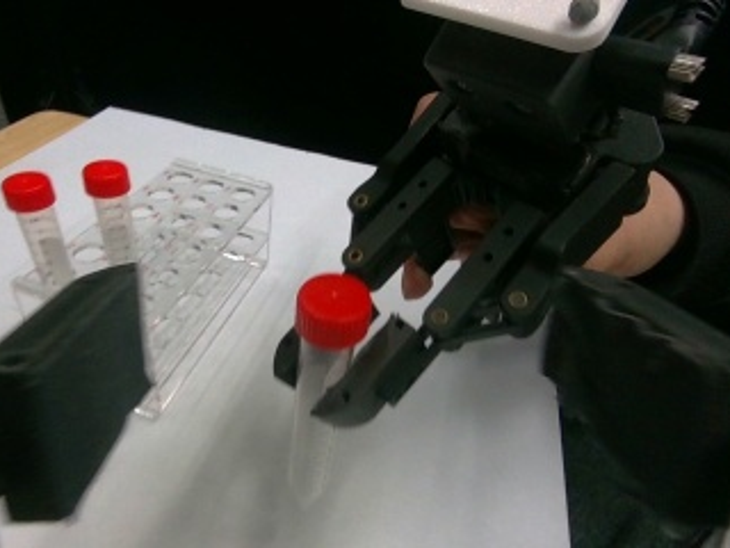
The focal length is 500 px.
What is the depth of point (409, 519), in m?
0.244
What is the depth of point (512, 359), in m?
0.331
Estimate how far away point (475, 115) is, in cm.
17.0
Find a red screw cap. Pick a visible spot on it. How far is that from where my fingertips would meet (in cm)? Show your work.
Where the fingertips would meet: at (344, 303), depth ≈ 11.2 cm
Red screw cap: at (28, 188), depth ≈ 21.7 cm
Forward = object depth - fingertip depth = 21.7 - 11.2 = 10.5 cm
Right of the fingertips ≈ -12.9 cm
Down from the fingertips ≈ -4.4 cm
Distance = √(forward² + right² + down²) = √(10.5² + (-12.9)² + (-4.4)²) = 17.2 cm
